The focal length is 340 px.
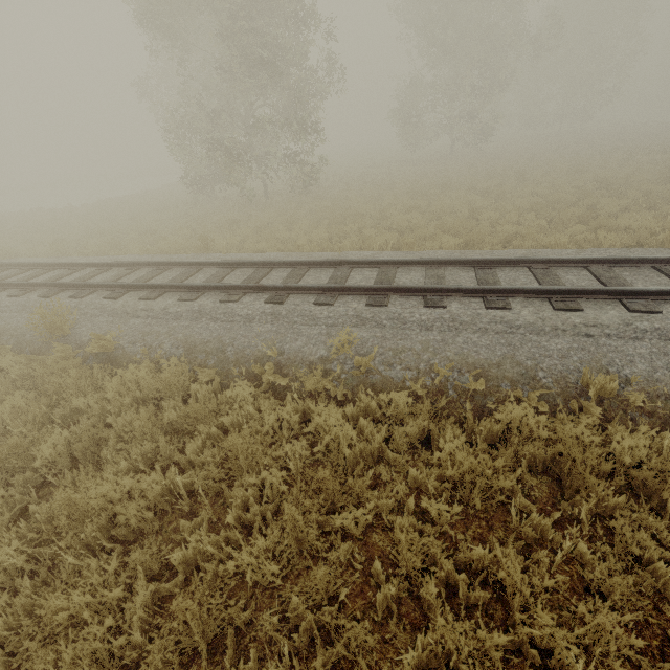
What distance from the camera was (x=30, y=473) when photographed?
442 cm

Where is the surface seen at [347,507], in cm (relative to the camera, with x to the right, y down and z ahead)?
(12, 175, 341)

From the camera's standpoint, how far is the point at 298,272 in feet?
27.2

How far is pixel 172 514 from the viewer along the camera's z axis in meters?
3.98

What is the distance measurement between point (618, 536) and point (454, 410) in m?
2.05

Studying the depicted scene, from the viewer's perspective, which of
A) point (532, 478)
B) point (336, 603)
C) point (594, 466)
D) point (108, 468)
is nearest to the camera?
point (336, 603)

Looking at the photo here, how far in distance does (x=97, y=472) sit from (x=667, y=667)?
239 inches

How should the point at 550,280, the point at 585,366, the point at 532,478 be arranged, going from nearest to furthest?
the point at 532,478
the point at 585,366
the point at 550,280

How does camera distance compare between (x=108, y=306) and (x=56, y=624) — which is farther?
(x=108, y=306)

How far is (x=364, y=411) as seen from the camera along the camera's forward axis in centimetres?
490

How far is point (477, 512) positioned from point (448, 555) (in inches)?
23.5

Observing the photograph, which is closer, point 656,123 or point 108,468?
point 108,468

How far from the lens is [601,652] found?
2637 millimetres

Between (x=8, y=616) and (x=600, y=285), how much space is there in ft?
30.4

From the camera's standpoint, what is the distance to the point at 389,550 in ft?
11.2

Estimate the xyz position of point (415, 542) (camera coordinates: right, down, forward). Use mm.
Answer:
(723, 1877, 3025)

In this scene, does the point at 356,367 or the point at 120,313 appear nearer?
the point at 356,367

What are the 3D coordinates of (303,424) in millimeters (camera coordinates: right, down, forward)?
(-472, 1323, 4953)

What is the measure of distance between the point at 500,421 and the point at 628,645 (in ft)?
7.59

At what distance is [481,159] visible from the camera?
25.4m

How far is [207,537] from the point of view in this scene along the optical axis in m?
3.36

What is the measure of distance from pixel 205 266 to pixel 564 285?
8.54 meters

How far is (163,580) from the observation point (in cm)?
335
